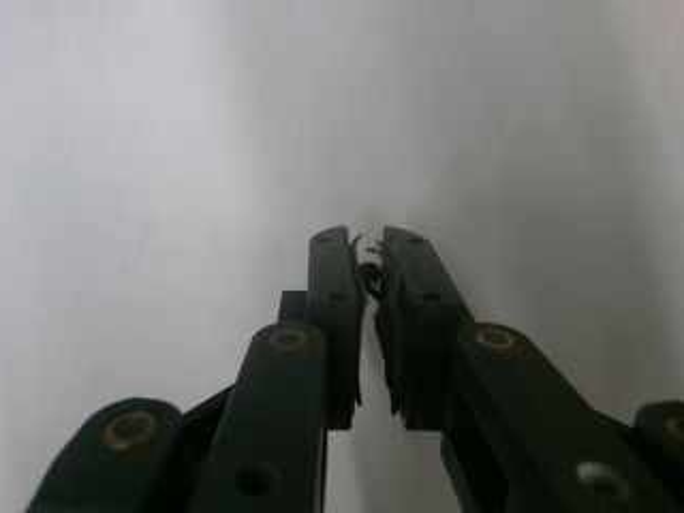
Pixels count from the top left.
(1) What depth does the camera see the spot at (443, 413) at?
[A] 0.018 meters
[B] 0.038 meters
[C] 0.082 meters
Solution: [C] 0.082 meters
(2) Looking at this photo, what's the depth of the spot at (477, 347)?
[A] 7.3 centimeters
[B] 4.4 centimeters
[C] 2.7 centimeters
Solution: [A] 7.3 centimeters
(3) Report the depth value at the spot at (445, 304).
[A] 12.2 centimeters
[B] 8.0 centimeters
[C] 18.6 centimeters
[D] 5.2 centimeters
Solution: [B] 8.0 centimeters
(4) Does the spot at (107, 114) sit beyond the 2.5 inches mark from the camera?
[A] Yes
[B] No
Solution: [A] Yes
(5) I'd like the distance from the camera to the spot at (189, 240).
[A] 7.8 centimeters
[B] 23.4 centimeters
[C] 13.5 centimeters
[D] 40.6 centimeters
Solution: [C] 13.5 centimeters
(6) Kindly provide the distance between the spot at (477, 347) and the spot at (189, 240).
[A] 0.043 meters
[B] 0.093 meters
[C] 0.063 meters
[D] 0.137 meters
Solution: [B] 0.093 meters
